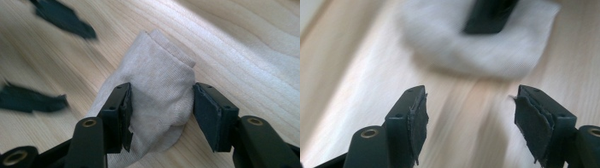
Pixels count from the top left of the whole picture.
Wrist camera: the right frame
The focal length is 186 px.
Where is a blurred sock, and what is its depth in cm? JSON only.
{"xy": [448, 38], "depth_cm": 13.8}
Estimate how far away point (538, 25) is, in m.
0.14
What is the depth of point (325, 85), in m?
0.13
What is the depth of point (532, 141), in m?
0.09
